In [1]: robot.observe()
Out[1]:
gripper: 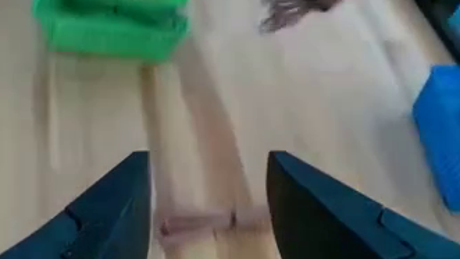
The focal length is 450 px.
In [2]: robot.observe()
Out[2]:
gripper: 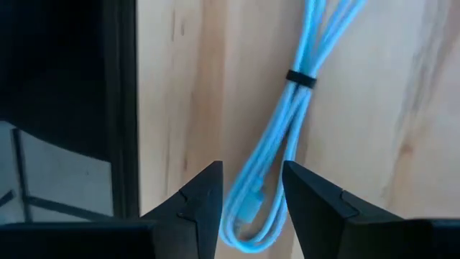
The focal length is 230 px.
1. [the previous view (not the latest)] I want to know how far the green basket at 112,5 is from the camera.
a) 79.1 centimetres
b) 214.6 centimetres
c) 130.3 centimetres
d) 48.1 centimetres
d
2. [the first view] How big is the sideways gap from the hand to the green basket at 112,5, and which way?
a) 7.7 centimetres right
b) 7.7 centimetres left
b
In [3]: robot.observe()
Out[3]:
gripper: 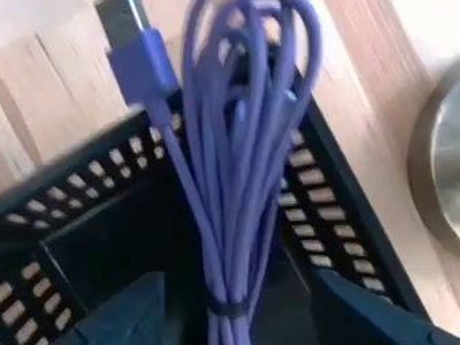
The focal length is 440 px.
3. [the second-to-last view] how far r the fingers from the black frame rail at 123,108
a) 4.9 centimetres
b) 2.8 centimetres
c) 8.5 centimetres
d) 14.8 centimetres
c
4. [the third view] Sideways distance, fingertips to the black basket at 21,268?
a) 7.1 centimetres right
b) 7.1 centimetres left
b
